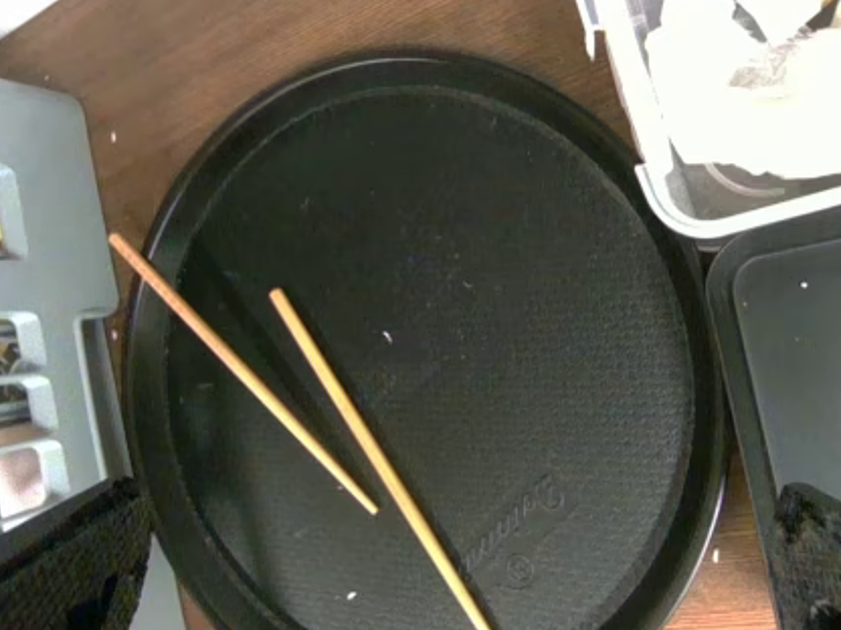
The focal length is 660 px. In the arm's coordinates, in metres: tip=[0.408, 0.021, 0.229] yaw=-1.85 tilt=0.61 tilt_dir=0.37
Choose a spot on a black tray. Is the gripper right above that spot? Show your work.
Black tray: pixel (409, 192)
Spot straight below the gripper: (650, 373)
Error right in the picture ≈ -0.126 m
Error up in the picture ≈ 0.093 m
Picture right, in the arm's axes = (cos(yaw), sin(yaw)) = (cos(-1.85), sin(-1.85)) = (-0.276, -0.961)
Picture up, in the arm's axes = (-sin(yaw), cos(yaw)) = (0.961, -0.276)
Move = error right × picture right + error up × picture up = -0.126 × (-0.276, -0.961) + 0.093 × (0.961, -0.276) = (0.124, 0.095) m
Target = tip + move = (0.408, 0.021) + (0.124, 0.095) = (0.532, 0.116) m
Length of the move = √(0.124² + 0.095²) = 0.156 m
Lined up (within 0.02 m)? 0.156 ≥ 0.02, so no
